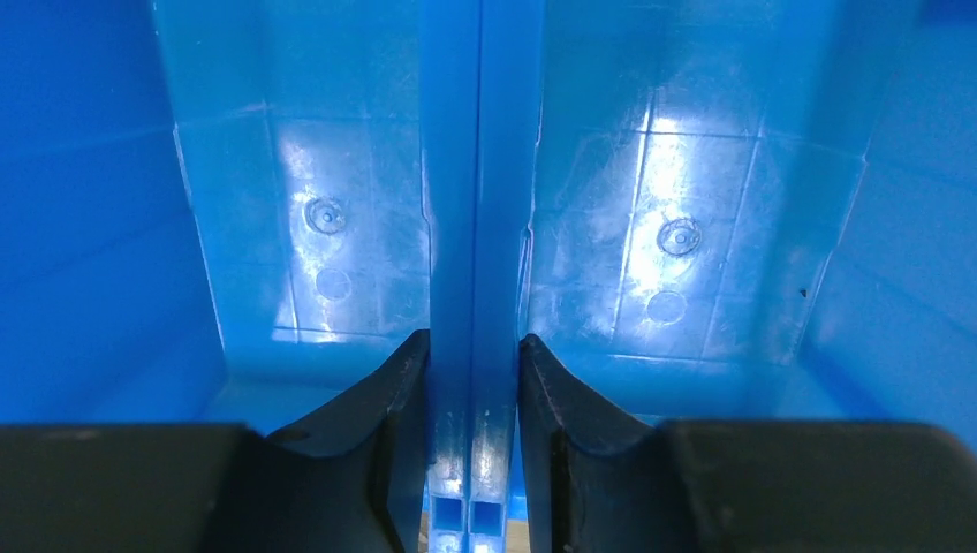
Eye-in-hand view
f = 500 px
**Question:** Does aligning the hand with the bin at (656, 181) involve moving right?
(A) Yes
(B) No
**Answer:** A

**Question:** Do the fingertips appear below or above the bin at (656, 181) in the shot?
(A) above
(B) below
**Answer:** B

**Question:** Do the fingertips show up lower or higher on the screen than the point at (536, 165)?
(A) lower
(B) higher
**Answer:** A

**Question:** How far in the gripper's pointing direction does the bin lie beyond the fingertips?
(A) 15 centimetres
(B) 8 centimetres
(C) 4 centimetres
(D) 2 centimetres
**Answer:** B

